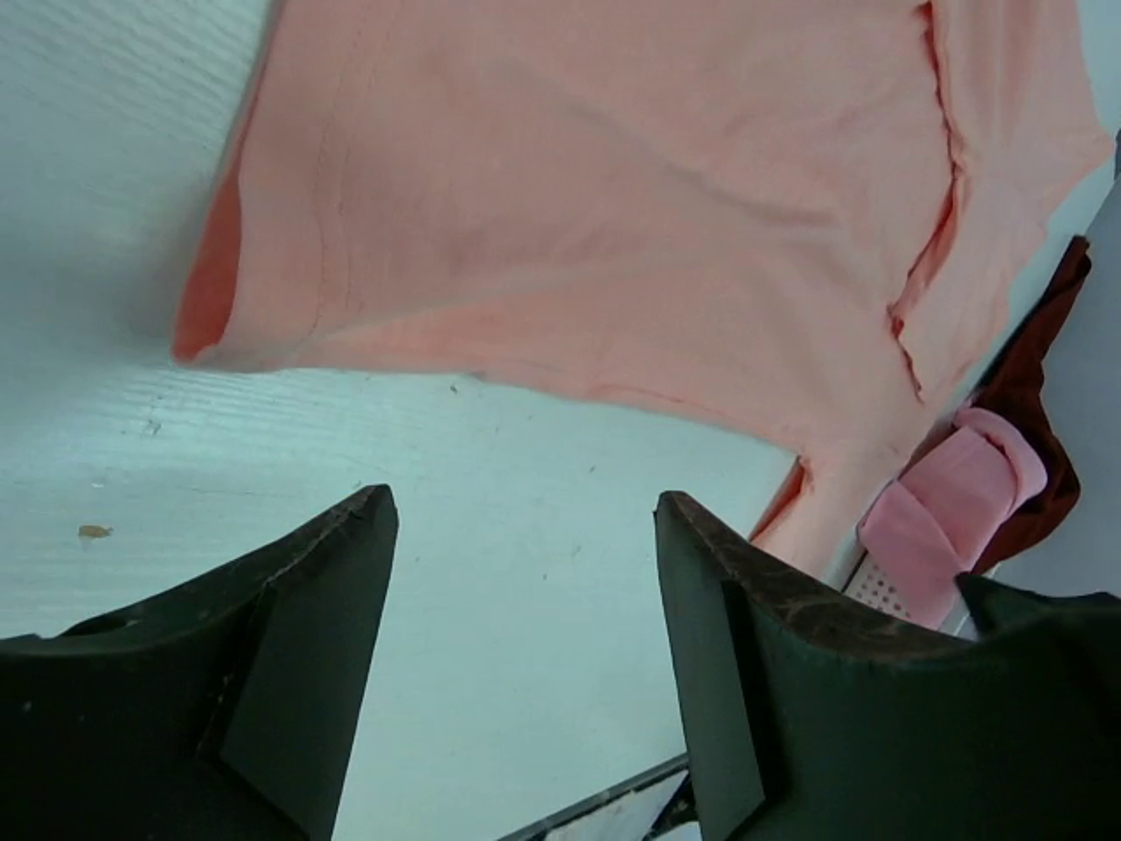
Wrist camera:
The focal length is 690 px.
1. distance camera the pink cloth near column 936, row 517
roughly 63.3 centimetres
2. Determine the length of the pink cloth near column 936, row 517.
roughly 19.1 centimetres
